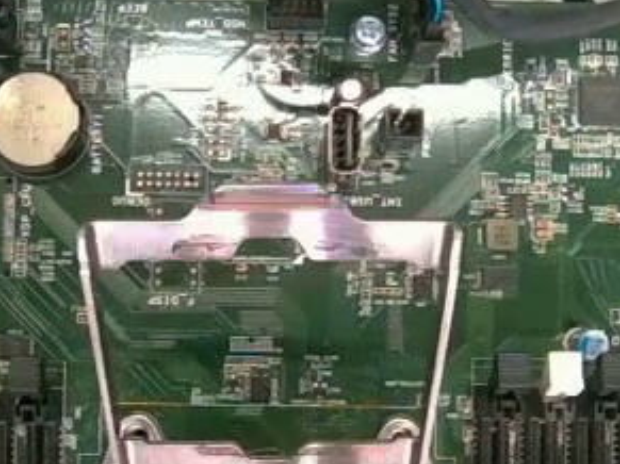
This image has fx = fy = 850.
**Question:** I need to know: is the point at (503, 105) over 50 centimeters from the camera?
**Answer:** No.

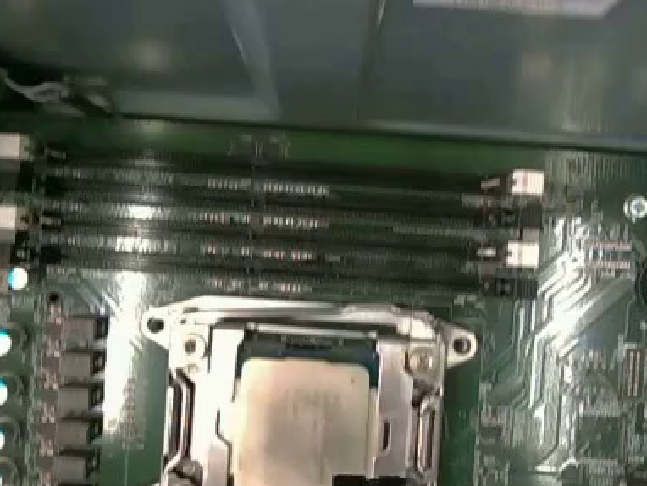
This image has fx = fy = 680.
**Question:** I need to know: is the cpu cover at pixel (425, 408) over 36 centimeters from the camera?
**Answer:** No.

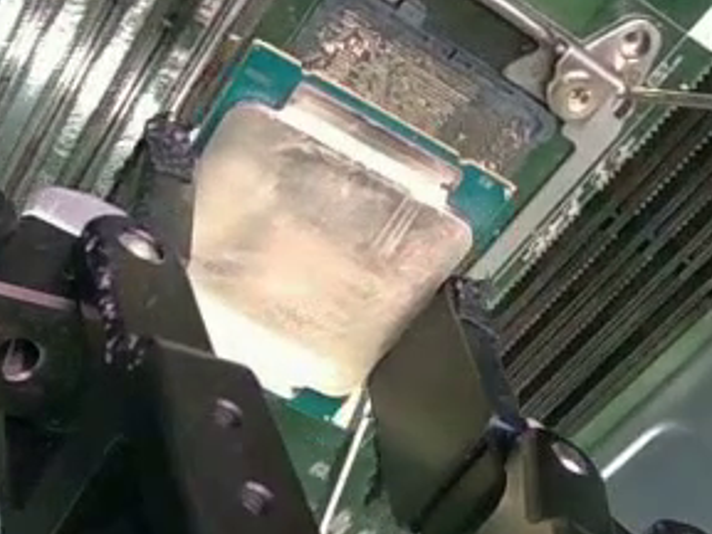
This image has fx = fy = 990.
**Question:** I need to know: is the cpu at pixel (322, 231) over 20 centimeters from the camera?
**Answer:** No.

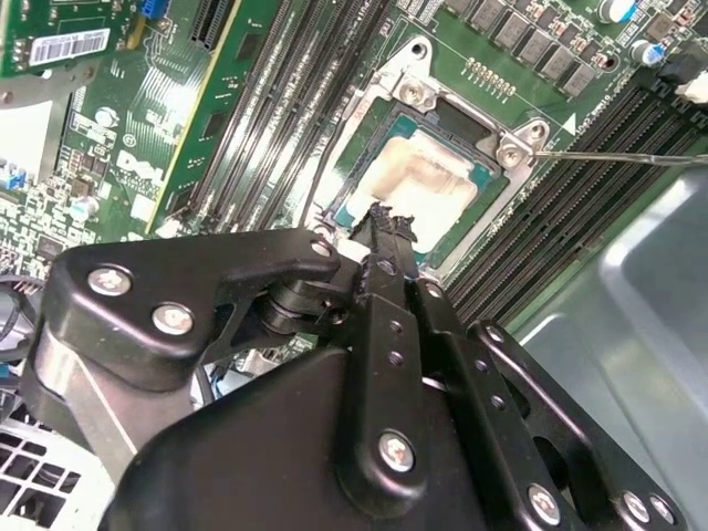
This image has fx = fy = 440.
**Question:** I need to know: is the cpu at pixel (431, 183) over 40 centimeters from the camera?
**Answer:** No.

